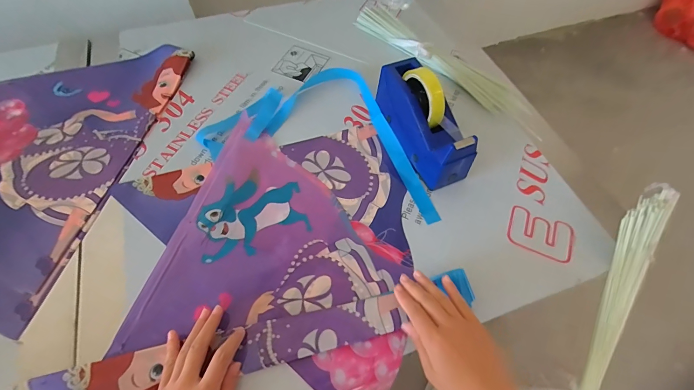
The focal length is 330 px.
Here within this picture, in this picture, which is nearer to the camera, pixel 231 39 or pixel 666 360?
pixel 231 39

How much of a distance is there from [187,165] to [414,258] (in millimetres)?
386

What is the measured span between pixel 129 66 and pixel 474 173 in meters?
0.66

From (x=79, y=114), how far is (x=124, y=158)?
0.13 m

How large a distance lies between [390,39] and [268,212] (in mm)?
462

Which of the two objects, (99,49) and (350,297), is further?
(99,49)

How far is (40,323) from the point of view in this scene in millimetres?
413

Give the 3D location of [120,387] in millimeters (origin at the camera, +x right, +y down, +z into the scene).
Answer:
(-254, 216, 371)

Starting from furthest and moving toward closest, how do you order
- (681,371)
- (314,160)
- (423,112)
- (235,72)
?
(681,371) > (235,72) > (314,160) > (423,112)

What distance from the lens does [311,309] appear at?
16.97 inches

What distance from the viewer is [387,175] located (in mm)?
541

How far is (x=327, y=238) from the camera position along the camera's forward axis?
48.0cm

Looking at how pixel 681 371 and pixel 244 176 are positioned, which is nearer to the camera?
pixel 244 176

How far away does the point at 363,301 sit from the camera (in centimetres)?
43.3

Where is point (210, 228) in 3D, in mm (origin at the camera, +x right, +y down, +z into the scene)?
(-197, 48, 477)

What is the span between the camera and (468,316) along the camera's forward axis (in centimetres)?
37.5

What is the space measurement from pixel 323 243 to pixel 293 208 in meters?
0.07

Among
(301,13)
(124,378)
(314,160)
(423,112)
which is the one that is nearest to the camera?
(124,378)

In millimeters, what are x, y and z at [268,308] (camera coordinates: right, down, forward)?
(-101, 147, 429)

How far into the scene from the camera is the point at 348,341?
0.41 m

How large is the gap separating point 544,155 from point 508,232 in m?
0.19

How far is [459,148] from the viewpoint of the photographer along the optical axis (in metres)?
0.46

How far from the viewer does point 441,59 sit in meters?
0.67
